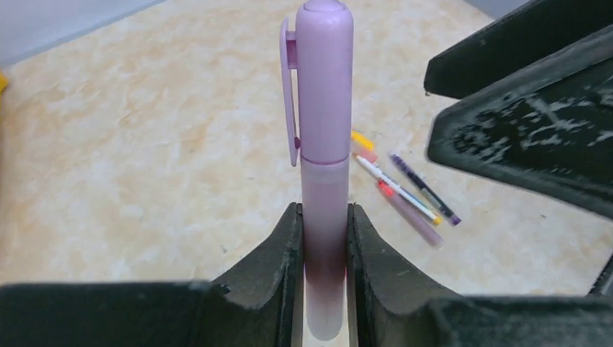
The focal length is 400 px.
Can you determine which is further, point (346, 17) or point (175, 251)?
point (175, 251)

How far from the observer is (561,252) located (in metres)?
0.455

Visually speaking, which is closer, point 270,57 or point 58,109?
point 58,109

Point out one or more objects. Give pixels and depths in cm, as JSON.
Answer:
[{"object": "capped lilac pen", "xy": [324, 82], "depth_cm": 9.6}]

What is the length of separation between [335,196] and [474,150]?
41 millimetres

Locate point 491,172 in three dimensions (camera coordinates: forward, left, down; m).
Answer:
(0.088, -0.042, 0.000)

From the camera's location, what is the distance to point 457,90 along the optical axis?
0.136m

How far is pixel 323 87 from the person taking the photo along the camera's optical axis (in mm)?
97

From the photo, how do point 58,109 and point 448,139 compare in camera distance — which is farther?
point 58,109

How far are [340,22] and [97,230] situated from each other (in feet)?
1.393

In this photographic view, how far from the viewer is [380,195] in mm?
479

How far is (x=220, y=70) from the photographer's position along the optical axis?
0.564 meters

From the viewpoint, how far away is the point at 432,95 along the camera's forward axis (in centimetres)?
56.8

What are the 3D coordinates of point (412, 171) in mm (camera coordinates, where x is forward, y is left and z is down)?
(494, -133, -3)

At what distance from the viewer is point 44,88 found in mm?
526

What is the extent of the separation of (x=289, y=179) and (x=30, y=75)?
37.3 cm

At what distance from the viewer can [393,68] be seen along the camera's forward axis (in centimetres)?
59.0

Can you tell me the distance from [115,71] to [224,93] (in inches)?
6.03
